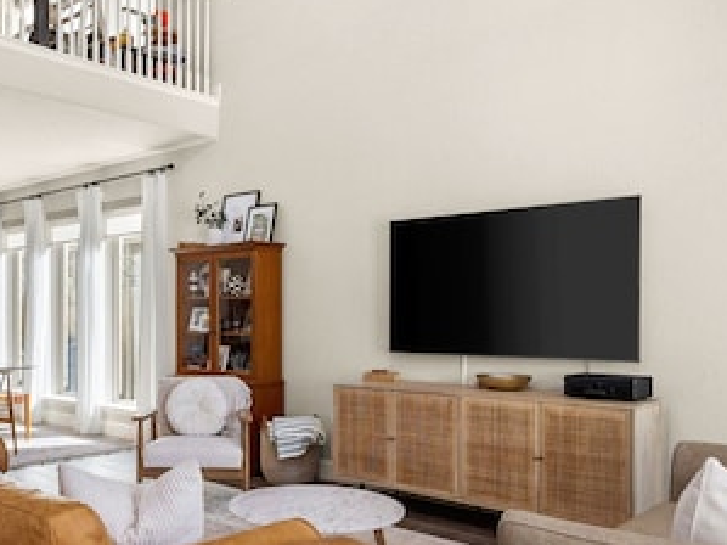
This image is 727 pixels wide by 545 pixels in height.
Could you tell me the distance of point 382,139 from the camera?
5.17 m

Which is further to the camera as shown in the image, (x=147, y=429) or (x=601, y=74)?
(x=147, y=429)

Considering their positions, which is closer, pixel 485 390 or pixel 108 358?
pixel 485 390

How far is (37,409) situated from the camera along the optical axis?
296 inches

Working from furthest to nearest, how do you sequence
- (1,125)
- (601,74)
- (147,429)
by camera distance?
1. (147,429)
2. (1,125)
3. (601,74)

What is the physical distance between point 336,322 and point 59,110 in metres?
2.45

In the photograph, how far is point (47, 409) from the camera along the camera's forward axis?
24.5ft

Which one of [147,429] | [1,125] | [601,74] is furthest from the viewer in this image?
[147,429]

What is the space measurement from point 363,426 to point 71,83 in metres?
2.95

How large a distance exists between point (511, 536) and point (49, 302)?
6.57 metres

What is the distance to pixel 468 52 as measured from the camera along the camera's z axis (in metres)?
4.81

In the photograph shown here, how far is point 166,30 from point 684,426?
4.51m

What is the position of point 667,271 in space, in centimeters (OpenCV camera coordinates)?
(150, 0, 410)

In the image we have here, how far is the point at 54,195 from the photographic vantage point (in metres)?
7.43

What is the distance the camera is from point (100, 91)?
5.10 meters

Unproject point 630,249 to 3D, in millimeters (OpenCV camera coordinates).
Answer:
(1344, -115, 4162)

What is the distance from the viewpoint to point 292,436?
4.99 m

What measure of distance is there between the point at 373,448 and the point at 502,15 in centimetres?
269

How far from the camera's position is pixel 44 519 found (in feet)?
4.48

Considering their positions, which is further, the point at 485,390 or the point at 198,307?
the point at 198,307

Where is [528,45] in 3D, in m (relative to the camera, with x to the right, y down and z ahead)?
(0.92, -1.30, 4.58)

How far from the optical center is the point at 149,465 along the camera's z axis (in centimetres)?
450

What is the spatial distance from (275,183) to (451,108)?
4.93 ft
